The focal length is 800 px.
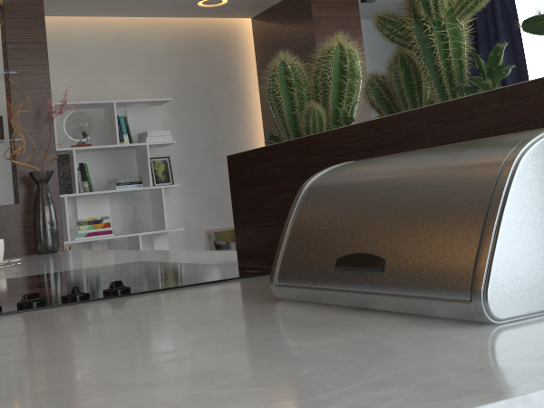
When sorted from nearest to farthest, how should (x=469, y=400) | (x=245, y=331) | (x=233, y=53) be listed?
(x=469, y=400), (x=245, y=331), (x=233, y=53)

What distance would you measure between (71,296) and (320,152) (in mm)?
415

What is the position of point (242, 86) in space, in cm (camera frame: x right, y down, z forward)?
(-27, -107, 722)

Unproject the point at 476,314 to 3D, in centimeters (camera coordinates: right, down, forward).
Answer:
(15, 8, 61)

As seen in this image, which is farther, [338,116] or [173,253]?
[173,253]

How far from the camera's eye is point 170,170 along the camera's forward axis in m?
6.83

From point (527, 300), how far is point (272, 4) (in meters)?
6.39

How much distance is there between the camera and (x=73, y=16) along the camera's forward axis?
6527 millimetres

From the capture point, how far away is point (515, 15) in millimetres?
6548

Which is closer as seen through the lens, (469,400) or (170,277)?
(469,400)

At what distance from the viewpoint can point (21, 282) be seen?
161 cm

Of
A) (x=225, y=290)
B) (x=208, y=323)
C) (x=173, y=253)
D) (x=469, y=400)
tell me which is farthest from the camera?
(x=173, y=253)

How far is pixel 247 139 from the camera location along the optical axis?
7223 millimetres

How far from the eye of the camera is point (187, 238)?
22.7ft

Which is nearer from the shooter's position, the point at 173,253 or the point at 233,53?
the point at 173,253

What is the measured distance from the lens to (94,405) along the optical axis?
48cm

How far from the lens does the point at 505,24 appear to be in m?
6.68

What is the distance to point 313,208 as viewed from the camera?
0.87 metres

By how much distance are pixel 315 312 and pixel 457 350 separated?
25cm

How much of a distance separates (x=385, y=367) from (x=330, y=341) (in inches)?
4.4

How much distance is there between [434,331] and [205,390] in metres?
0.20

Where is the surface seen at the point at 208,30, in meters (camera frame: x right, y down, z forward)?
(-0.57, -1.56, 7.09)

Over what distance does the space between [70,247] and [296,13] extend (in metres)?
2.60
